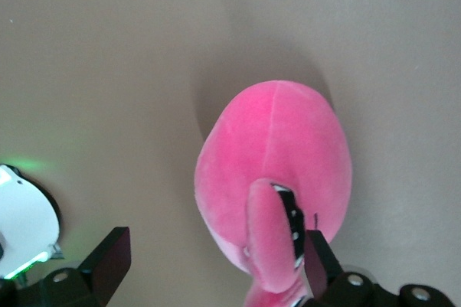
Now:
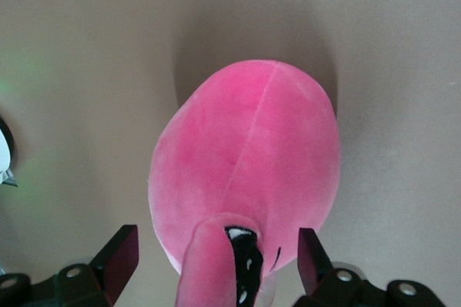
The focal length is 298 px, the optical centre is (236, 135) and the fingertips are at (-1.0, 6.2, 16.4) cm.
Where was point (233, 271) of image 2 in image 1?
[284, 210]
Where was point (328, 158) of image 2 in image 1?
[335, 139]
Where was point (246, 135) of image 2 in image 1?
[269, 130]
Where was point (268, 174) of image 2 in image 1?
[292, 153]
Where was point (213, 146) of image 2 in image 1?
[245, 144]
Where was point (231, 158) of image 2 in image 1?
[261, 148]
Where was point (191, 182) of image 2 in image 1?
[235, 172]
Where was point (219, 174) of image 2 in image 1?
[255, 160]
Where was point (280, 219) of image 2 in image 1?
[310, 187]
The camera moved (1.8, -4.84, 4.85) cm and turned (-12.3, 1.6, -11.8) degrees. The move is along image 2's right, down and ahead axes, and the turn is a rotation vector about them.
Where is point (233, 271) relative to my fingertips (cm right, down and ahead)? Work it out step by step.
Match in image 1: (284, 210)
Lens distortion: small
Without the rotation = (284, 210) rotated by (12.3, -1.6, 11.8) degrees = (265, 152)
Shift in y = 152 - 271 = -119 px
Pixels from centre = 152 - 135 = 17 px
Depth = (focal length * move down - pixels from centre * move ahead) / shift = (298 * (-4.84) - 17 * 4.85) / (-119) = (-1442.32 - 82.45) / (-119) = -1524.77 / (-119) = 12.8 cm
Right of the camera = (x - centre x) * depth / focal length = (233 - 236) * 12.8 / 298 = -0.1 cm
Down from the camera = (y - centre y) * depth / focal length = (271 - 135) * 12.8 / 298 = 5.8 cm
From the fingertips = (right, down, depth) - fingertips = (-0.1, 5.8, 12.8) - (-1.0, 6.2, 16.4) = (0.9, -0.4, -3.6) cm
Between the fingers? maybe
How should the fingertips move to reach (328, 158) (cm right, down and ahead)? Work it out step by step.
Match in image 1: (335, 139)
Lens distortion: small
Without the rotation = (335, 139) rotated by (12.3, -1.6, 11.8) degrees = (331, 95)
Shift in y = 95 - 158 = -63 px
Pixels from centre = 95 - 135 = -40 px
Depth = (focal length * move down - pixels from centre * move ahead) / shift = (298 * (-4.84) - (-40) * 4.85) / (-63) = (-1442.32 - (-194)) / (-63) = -1248.32 / (-63) = 19.8 cm
Right of the camera = (x - centre x) * depth / focal length = (328 - 236) * 19.8 / 298 = 6.1 cm
Down from the camera = (y - centre y) * depth / focal length = (158 - 135) * 19.8 / 298 = 1.5 cm
From the fingertips = (right, down, depth) - fingertips = (6.1, 1.5, 19.8) - (-1.0, 6.2, 16.4) = (7.1, -4.7, 3.4) cm
Between the fingers? no
